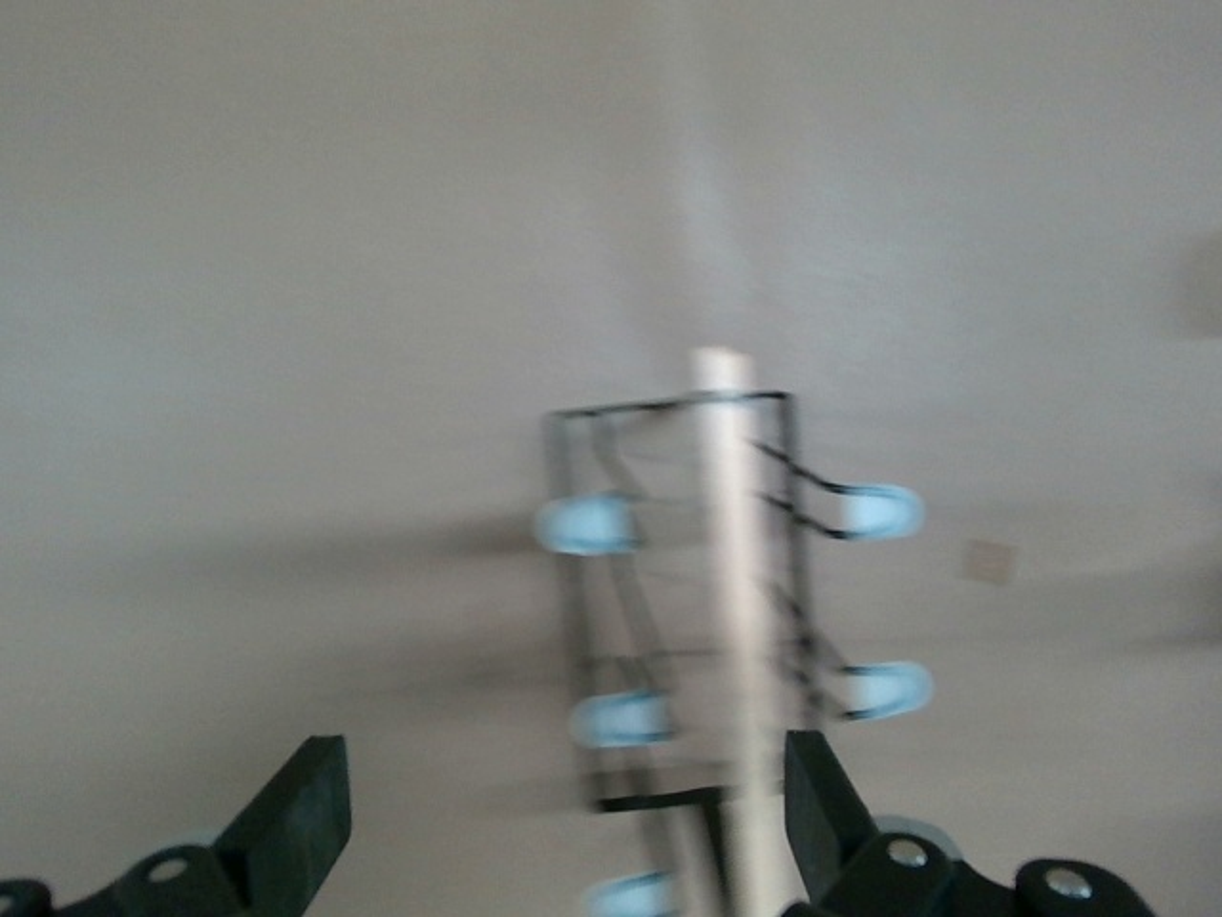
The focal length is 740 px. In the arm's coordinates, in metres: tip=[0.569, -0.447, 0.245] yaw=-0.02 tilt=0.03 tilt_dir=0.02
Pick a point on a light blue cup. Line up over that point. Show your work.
Light blue cup: pixel (592, 524)
Going straight down, the gripper lands at: (587, 539)
Gap right in the picture ≈ 0.004 m
Gap up in the picture ≈ 0.008 m
Picture right, in the arm's axes = (cos(yaw), sin(yaw)) = (cos(-0.02), sin(-0.02)) = (1.000, -0.020)
Picture up, in the arm's axes = (-sin(yaw), cos(yaw)) = (0.020, 1.000)
Move = gap right × picture right + gap up × picture up = 0.004 × (1.000, -0.020) + 0.008 × (0.020, 1.000) = (0.004, 0.008) m
Goal = tip + move = (0.569, -0.447) + (0.004, 0.008) = (0.573, -0.439) m
Length of the move = √(0.004² + 0.008²) = 0.009 m
Lined up before the move (within 0.02 m)? 0.009 < 0.02, so yes
